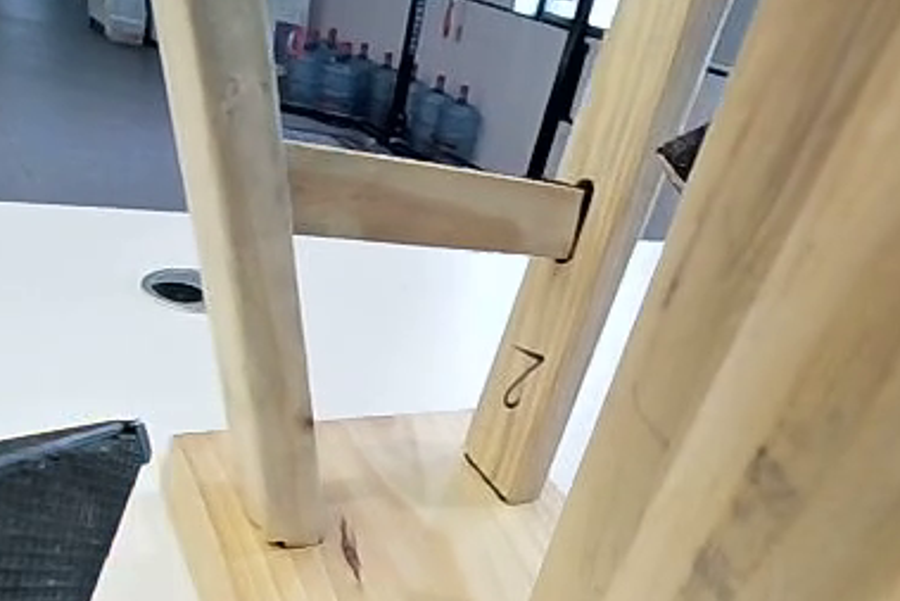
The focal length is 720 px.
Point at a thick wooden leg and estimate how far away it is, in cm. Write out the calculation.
Location: (238, 157)
Edge pixels: (182, 158), (281, 145)
Size in pixels = √((281 - 182)² + (158 - 145)²) = 100 px
Physical size ≈ 2.4 cm
Depth = focal length · physical size / size in pixels = 720 · 2.4 / 100 = 17.3 cm
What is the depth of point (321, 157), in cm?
19.6
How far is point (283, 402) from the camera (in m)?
0.211
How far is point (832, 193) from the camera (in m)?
0.071
